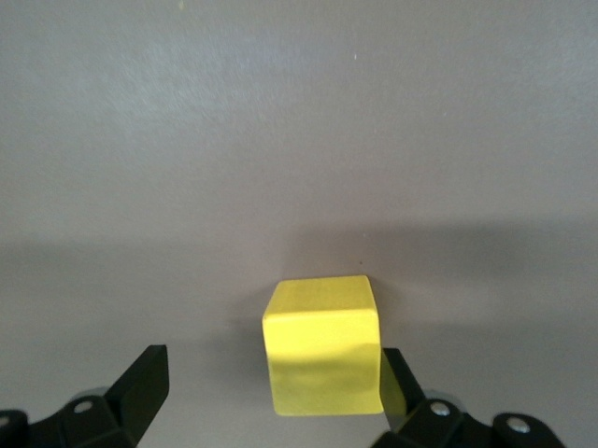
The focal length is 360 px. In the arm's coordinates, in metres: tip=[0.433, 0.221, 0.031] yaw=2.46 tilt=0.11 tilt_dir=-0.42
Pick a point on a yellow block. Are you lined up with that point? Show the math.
Yellow block: at (325, 359)
Spot straight below the gripper: (277, 356)
Offset right in the picture ~ 0.023 m
Offset up in the picture ~ 0.007 m
Picture right, in the arm's axes = (cos(yaw), sin(yaw)) = (cos(2.46), sin(2.46)) = (-0.777, 0.630)
Picture up, in the arm's axes = (-sin(yaw), cos(yaw)) = (-0.630, -0.777)
Move = offset right * picture right + offset up * picture up = 0.023 * (-0.777, 0.630) + 0.007 * (-0.630, -0.777) = (-0.022, 0.009) m
New position = tip + move = (0.433, 0.221) + (-0.022, 0.009) = (0.411, 0.230) m
Length of the move = sqrt((-0.022)**2 + 0.009**2) = 0.024 m
Lined up (within 0.02 m)? 0.024 >= 0.02, so no
